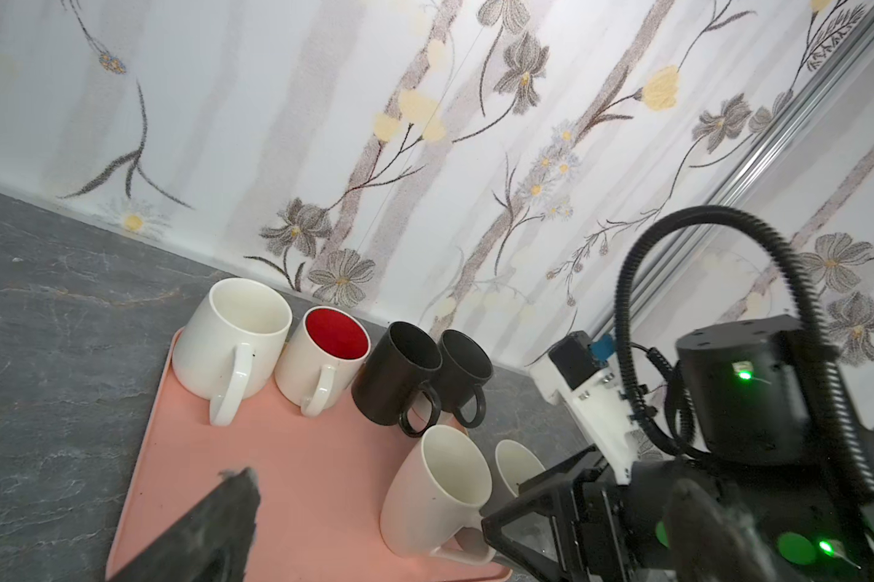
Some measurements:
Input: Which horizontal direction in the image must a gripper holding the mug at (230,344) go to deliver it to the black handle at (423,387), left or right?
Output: Right
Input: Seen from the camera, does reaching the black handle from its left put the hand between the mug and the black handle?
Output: Yes
